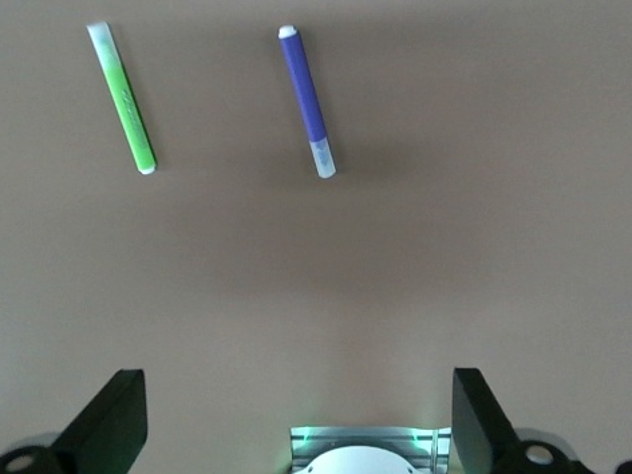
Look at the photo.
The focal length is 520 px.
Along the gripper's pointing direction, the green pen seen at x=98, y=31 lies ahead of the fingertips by 0.260 meters.
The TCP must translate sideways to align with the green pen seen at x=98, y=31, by 0.177 meters left.
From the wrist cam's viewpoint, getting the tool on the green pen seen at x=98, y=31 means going up.
